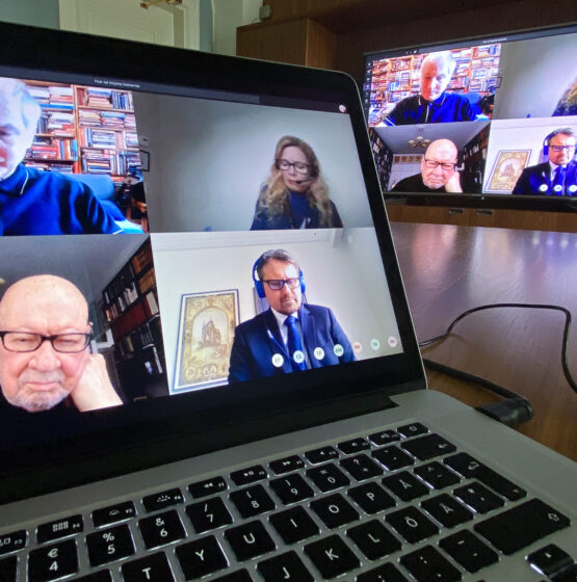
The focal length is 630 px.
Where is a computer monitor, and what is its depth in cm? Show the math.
Position in the image: (475, 114)
Edge pixels: (367, 121), (575, 110)
Apparent size = √((575 - 367)² + (121 - 110)²) = 208 px
Real size ≈ 95.0 cm
Depth = focal length · real size / apparent size = 630 · 95.0 / 208 = 287.7 cm
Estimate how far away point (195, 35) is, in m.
3.758
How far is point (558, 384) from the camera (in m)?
0.634
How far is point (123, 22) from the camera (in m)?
3.404
